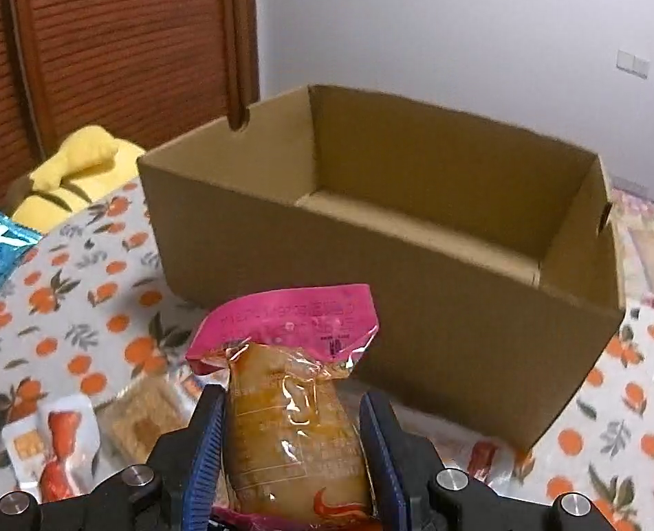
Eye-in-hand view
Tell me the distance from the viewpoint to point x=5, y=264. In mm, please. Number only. 157
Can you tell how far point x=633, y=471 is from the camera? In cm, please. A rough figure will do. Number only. 21
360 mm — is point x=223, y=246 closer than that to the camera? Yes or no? Yes
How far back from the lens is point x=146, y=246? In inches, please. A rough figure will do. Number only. 16
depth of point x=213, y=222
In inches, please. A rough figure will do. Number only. 10
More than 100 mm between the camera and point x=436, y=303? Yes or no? Yes
